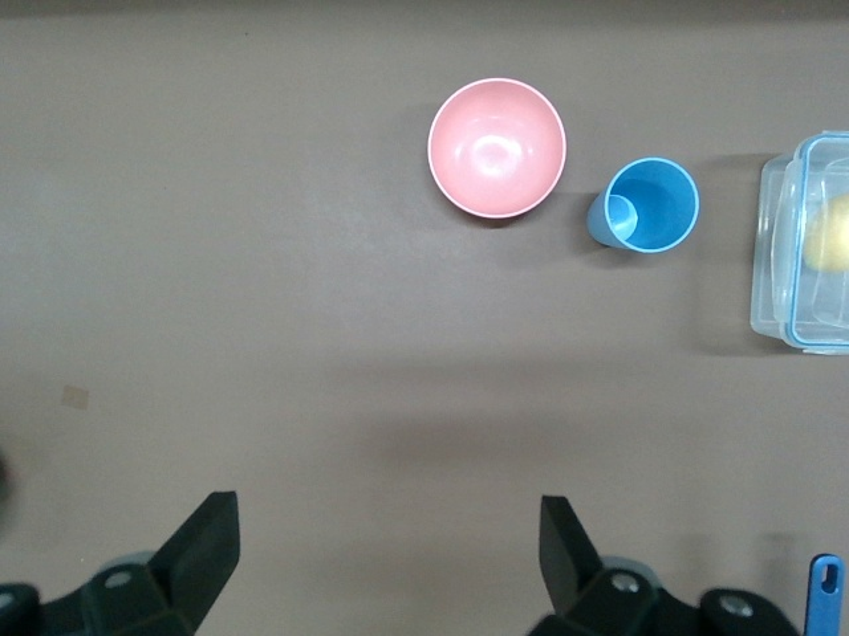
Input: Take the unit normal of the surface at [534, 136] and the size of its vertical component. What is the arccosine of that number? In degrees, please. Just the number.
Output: 45
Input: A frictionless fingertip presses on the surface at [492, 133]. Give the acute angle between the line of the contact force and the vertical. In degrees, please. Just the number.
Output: 16
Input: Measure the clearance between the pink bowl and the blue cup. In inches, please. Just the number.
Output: 1.5
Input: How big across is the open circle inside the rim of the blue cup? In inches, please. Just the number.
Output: 3.0
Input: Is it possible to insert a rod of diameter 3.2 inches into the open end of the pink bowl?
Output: Yes.
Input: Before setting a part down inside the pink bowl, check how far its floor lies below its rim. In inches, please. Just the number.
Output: 1.5
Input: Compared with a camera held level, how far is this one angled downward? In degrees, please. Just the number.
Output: 86
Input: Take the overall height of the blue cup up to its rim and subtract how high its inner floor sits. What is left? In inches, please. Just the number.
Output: 4.0
